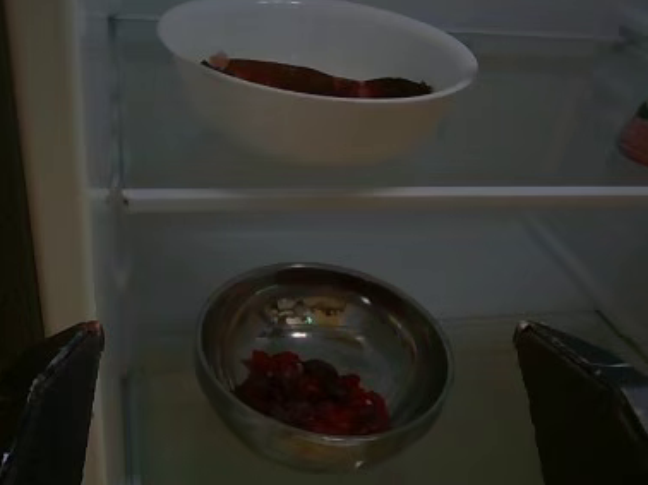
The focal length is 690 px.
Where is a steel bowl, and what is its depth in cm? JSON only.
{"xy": [335, 316], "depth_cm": 50.8}
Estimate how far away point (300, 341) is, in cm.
50.3
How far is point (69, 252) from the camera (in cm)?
15.9
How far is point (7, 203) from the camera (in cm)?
14.9
